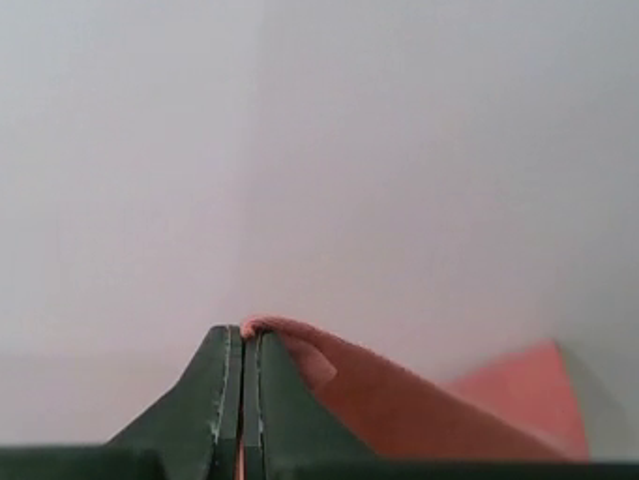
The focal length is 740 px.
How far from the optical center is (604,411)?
78.7cm

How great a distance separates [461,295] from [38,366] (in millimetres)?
435

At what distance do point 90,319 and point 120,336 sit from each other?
0.03 m

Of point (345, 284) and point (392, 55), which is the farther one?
point (345, 284)

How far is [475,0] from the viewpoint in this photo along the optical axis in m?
0.60

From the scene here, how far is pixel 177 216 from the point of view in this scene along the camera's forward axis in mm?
672

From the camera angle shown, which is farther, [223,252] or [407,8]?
[223,252]

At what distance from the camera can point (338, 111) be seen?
63.8cm

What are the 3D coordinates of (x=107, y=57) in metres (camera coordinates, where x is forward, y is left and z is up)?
(0.606, 0.178, 0.153)

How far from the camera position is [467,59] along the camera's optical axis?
0.62m

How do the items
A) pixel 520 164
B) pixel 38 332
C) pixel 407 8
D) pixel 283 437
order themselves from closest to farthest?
pixel 283 437 < pixel 407 8 < pixel 520 164 < pixel 38 332

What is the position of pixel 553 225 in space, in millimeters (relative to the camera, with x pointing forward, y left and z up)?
(694, -214, 12)

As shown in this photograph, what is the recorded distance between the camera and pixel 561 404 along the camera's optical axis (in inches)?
28.88

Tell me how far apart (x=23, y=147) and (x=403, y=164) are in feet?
1.11

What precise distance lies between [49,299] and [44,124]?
0.18 m

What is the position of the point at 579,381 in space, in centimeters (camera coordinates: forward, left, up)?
(76.9, -26.5, -14.5)

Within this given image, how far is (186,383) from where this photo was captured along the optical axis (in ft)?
0.36

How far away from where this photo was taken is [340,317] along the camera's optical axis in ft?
2.38

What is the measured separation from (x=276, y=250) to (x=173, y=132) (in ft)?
0.48

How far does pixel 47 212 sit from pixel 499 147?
0.41m

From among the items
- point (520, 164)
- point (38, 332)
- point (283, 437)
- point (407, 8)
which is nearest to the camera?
point (283, 437)

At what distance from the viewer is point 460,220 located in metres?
0.69

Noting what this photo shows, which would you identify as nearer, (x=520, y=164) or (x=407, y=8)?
(x=407, y=8)
